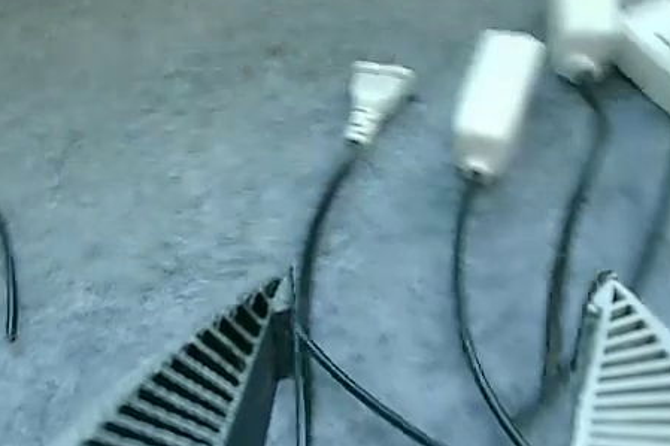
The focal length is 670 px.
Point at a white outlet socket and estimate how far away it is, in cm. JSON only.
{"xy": [499, 102], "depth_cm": 22.6}
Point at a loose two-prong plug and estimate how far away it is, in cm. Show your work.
Location: (376, 99)
Opposite edges: (376, 133), (384, 64)
Size in pixels = √((384 - 376)² + (133 - 64)²) = 69 px
Physical size ≈ 2.8 cm
Depth = focal length · physical size / size in pixels = 670 · 2.8 / 69 = 27.2 cm
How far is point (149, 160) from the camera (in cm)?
27.4
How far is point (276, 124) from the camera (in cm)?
27.0
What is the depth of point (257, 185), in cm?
25.6
